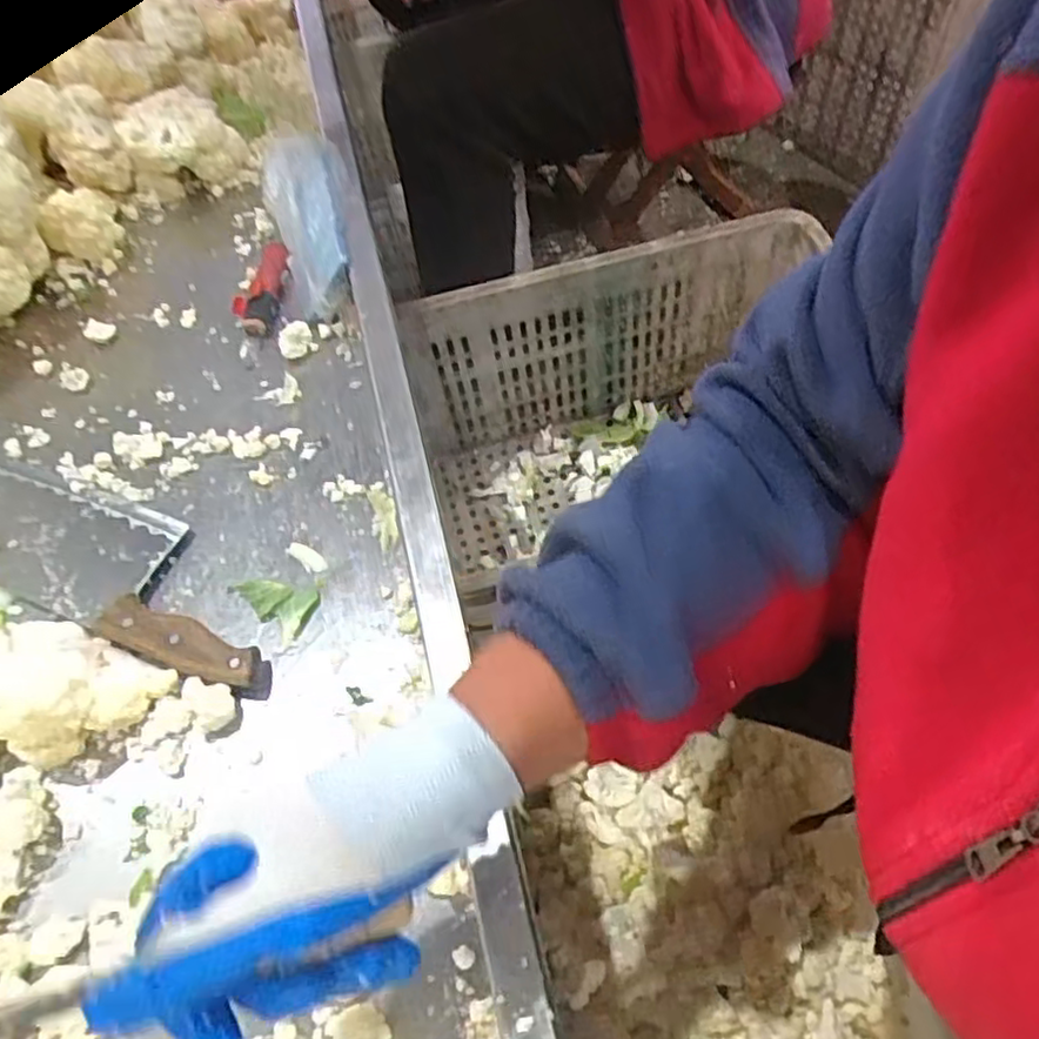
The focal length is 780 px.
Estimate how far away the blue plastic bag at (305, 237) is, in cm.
69.0
